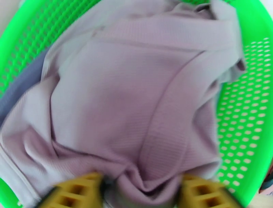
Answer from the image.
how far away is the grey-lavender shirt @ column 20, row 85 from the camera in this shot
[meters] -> The camera is 0.090 meters from the grey-lavender shirt @ column 20, row 85.
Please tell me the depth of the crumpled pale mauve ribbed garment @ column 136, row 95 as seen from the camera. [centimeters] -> Around 8.0 centimeters.
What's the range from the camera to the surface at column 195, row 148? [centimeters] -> Maybe 7.6 centimeters.
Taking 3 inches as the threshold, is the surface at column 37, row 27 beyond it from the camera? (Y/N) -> Y
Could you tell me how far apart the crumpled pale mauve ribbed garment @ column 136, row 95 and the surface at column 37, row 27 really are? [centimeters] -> I get 11.7 centimeters.
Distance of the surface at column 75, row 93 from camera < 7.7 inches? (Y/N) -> Y
